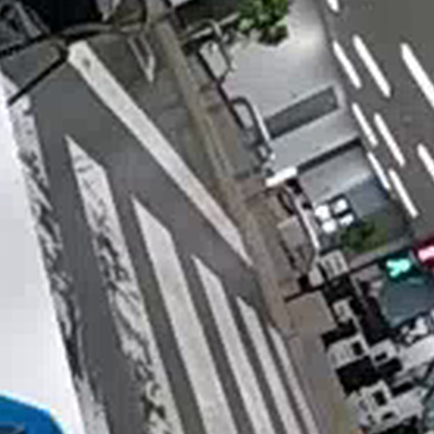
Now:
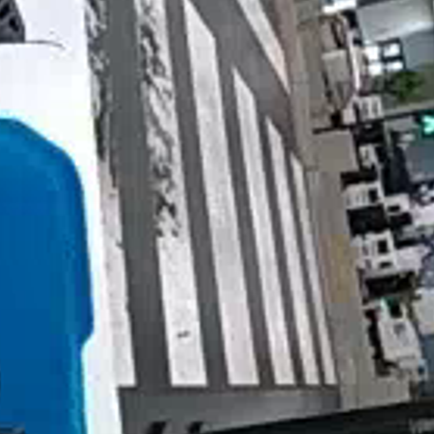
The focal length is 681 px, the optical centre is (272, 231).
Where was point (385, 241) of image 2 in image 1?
[381, 392]
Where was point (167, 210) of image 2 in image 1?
[155, 414]
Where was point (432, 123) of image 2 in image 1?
[396, 266]
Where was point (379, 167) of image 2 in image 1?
[356, 319]
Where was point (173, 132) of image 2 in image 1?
[146, 332]
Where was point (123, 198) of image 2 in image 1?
[108, 410]
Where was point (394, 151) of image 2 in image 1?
[367, 300]
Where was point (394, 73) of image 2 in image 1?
[347, 226]
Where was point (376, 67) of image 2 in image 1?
[329, 224]
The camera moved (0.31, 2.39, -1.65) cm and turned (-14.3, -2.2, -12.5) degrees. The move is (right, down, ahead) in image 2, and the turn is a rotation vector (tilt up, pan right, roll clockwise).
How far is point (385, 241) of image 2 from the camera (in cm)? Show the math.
In image 1: (381, 392)
Lens distortion: small
With the camera's turn undone = (381, 392) rotated by (14.3, 2.2, 12.5) degrees = (386, 243)
Disparity in y = 243 - 241 = 2 px, too small to triangulate
Depth ≈ 833.8 cm
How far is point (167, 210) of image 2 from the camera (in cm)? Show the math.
In image 1: (155, 414)
Lens distortion: small
With the camera's turn undone = (155, 414) rotated by (14.3, 2.2, 12.5) degrees = (167, 215)
Disparity in y = 215 - 210 = 5 px, too small to triangulate
Depth ≈ 298.2 cm
